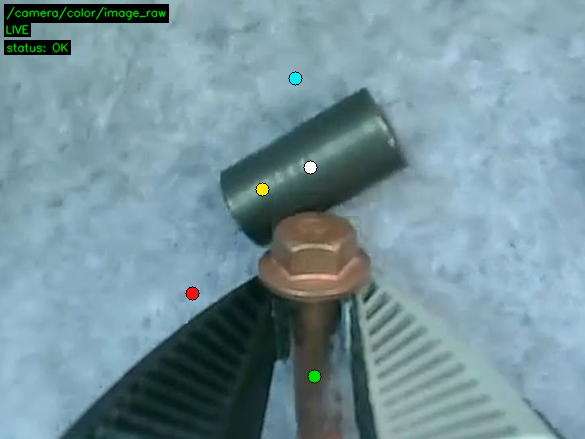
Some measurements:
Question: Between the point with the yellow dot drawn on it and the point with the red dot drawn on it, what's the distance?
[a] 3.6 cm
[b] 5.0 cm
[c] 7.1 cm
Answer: [a]

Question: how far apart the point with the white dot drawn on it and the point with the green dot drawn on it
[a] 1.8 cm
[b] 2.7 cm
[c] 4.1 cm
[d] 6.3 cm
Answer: [c]

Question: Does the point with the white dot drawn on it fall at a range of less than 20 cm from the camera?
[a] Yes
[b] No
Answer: [a]

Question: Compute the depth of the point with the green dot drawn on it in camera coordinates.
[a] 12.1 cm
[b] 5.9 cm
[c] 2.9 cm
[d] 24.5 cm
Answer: [a]

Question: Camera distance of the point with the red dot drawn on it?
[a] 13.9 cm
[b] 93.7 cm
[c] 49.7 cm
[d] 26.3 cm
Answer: [a]

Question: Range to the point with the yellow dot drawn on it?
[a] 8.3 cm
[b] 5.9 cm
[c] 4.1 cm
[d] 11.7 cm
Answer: [d]

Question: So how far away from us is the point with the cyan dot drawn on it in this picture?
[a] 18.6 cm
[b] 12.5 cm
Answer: [b]

